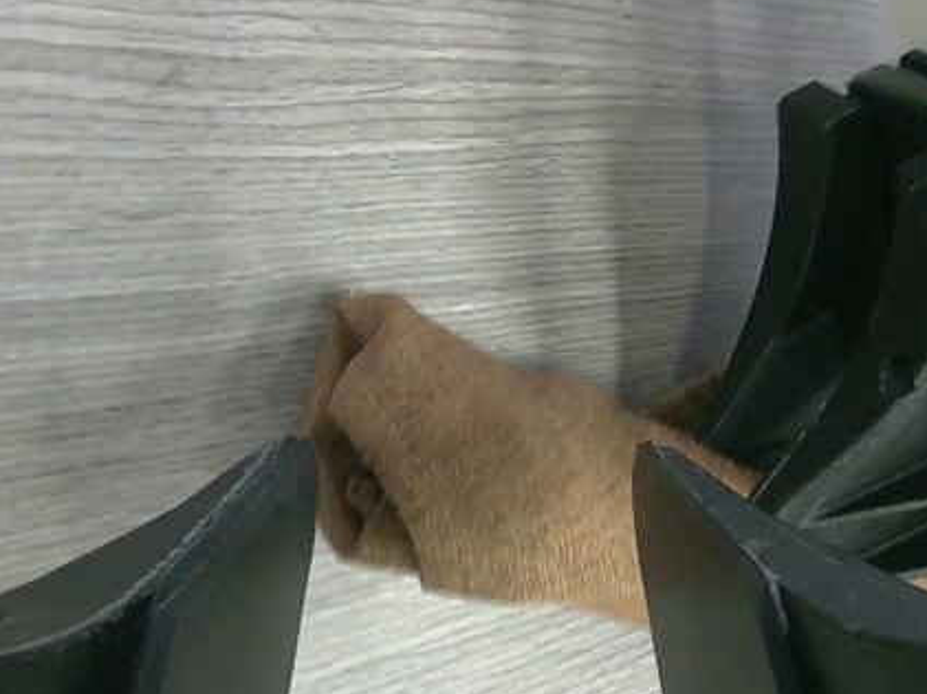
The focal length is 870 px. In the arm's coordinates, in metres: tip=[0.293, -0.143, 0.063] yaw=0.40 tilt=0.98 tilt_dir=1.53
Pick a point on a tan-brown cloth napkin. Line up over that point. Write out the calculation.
Tan-brown cloth napkin: pixel (474, 472)
Spot straight below the gripper: (391, 443)
Gap right in the picture ≈ 0.016 m
Gap up in the picture ≈ -0.007 m
Picture right, in the arm's axes = (cos(yaw), sin(yaw)) = (cos(0.40), sin(0.40)) = (0.921, 0.389)
Picture up, in the arm's axes = (-sin(yaw), cos(yaw)) = (-0.389, 0.921)
Move = gap right × picture right + gap up × picture up = 0.016 × (0.921, 0.389) + (-0.007) × (-0.389, 0.921) = (0.017, 0.000) m
Goal = tip + move = (0.293, -0.143) + (0.017, 0.000) = (0.310, -0.143) m
Length of the move = √(0.017² + 0.000²) = 0.017 m
Lined up already (within 0.02 m)? 0.017 < 0.02, so yes
